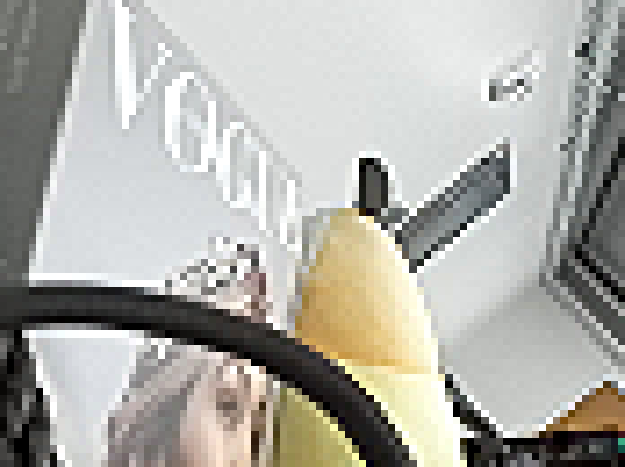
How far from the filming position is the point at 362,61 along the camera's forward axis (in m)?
1.061

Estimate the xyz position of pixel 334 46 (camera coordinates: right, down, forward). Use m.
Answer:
(0.032, -0.285, 0.989)

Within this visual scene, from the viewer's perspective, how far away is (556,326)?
3.797 metres

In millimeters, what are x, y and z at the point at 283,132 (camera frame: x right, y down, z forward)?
(-50, -170, 1091)

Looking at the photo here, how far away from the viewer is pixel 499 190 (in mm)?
2049

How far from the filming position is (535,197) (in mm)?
2387

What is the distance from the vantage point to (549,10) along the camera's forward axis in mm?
1319

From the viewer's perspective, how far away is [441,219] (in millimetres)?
1945

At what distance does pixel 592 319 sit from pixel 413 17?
3.217 meters

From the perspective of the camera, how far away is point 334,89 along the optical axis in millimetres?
1075

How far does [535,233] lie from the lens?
9.334 ft

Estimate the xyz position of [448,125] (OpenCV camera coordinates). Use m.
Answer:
(0.303, -0.241, 1.464)

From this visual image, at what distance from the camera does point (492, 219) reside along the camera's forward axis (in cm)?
228.1

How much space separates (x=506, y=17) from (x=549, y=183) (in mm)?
1230

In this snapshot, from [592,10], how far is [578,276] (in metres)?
2.722

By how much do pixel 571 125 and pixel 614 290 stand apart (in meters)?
2.232

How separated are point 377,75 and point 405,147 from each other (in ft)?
1.047
